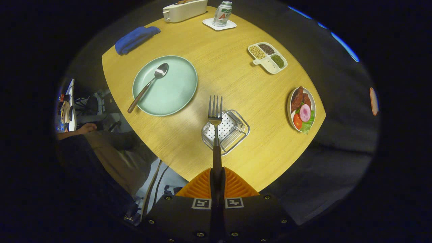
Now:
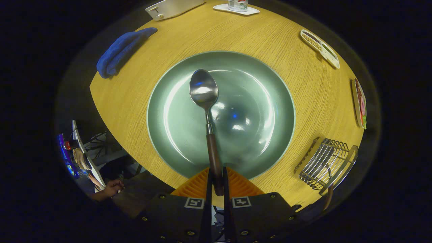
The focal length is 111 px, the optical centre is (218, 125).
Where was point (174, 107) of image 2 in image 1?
[147, 78]
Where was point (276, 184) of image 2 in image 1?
[186, 134]
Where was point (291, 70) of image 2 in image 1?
[214, 69]
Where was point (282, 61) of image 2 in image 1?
[211, 64]
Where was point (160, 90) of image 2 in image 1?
[145, 69]
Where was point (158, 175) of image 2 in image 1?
[124, 114]
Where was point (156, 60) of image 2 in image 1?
[150, 53]
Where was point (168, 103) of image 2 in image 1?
[146, 76]
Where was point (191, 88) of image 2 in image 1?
[157, 71]
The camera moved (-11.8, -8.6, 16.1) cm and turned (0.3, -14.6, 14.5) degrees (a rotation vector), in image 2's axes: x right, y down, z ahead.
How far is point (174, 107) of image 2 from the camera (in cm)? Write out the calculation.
Same point in image 1: (147, 78)
Lens distortion: too large to triangulate
Depth ≈ 15.3 cm
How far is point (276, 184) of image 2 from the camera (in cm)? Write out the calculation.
Same point in image 1: (186, 134)
Lens distortion: too large to triangulate
Depth ≈ 16.5 cm
